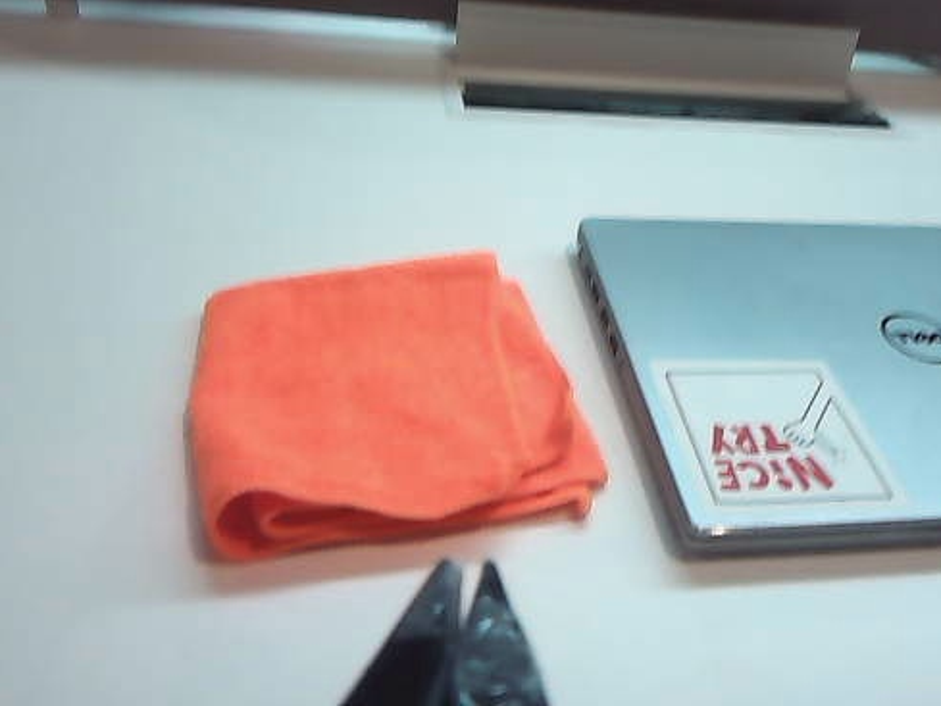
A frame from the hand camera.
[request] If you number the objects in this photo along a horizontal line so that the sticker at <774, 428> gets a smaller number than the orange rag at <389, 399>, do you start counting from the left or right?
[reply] Right.
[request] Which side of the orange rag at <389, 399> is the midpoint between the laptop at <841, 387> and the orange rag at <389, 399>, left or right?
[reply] Right.
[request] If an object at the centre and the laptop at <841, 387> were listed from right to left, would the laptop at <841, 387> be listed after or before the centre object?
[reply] Before.
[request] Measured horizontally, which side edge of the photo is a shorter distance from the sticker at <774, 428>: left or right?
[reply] Right.
